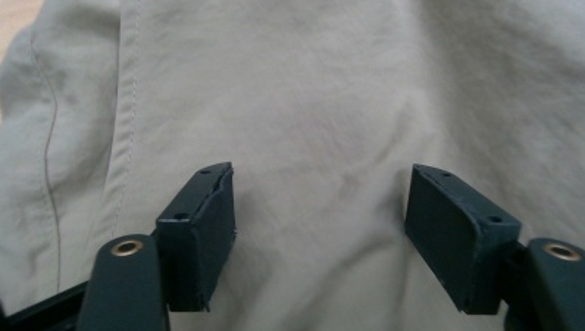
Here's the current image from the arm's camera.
Say which is more distant from the camera: the point at (569, 190) or the point at (200, 211).
point at (569, 190)
Tell me how far it is between the point at (59, 127) and the point at (475, 233). Measure in centimetres. Round it. Number only.
15
Compute the norm of the vector from the point at (99, 168) to the point at (307, 219). Measure in centimetres. Round it. Number only.
9
Is the point at (99, 168) less than 30 centimeters from the camera? Reply YES or NO.
YES
How far does the point at (59, 127) lie from the point of view of this shot (centimetres)? Round it. Number only.
13
Need to know the nearer one: the point at (475, 233) or the point at (507, 158).
point at (475, 233)
What is the distance between the camera and the point at (307, 219) (centimetres)? Round it. Number only.
11
